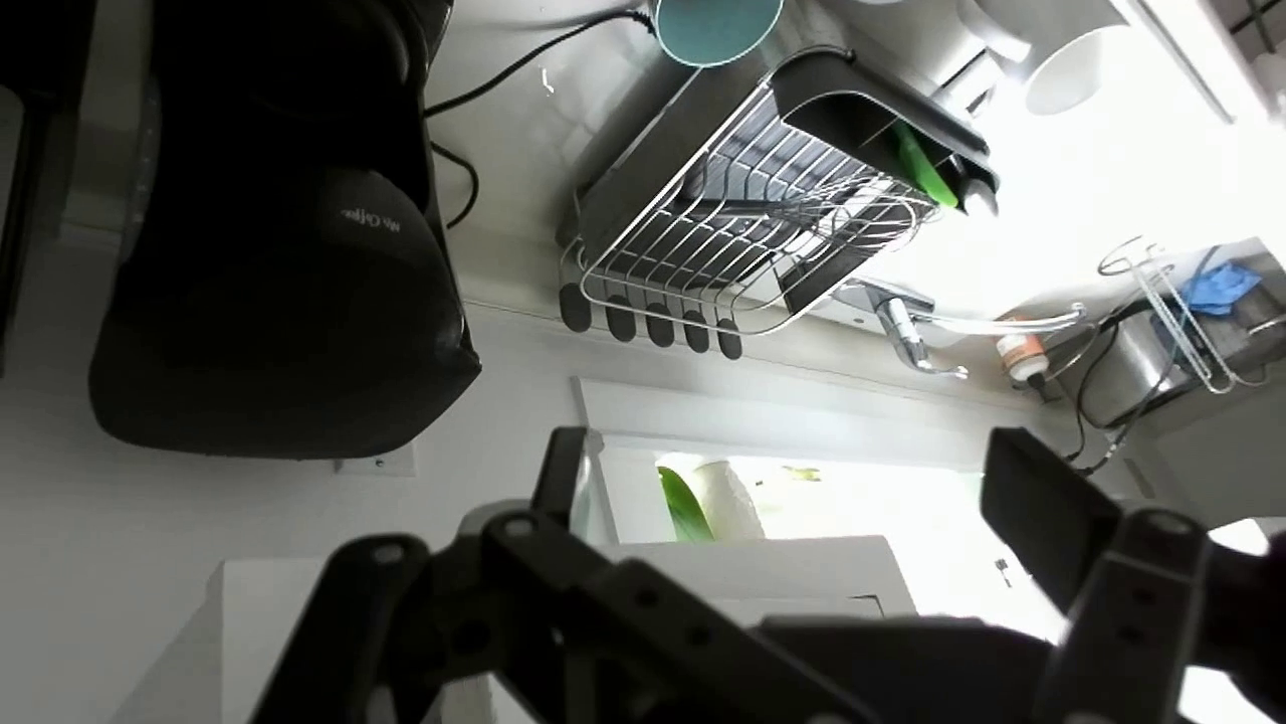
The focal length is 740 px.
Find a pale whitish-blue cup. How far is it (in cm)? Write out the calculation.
Location: (711, 31)
Opposite edges: (656, 33), (767, 33)
Size in pixels = 767 - 656 = 111 px
True size ≈ 7.8 cm
Distance = focal length * true size / size in pixels = 740 * 7.8 / 111 = 52.0 cm
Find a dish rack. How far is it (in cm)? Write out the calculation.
Location: (779, 207)
Opposite edges: (590, 302), (909, 88)
Size in pixels = sqrt((909 - 590)^2 + (302 - 88)^2) = 384 px
True size ≈ 37.7 cm
Distance = focal length * true size / size in pixels = 740 * 37.7 / 384 = 72.7 cm
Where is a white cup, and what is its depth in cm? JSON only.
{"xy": [1047, 36], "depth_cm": 60.2}
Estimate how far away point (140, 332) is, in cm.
37.2
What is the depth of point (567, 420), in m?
0.788
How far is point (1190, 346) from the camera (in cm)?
127.1
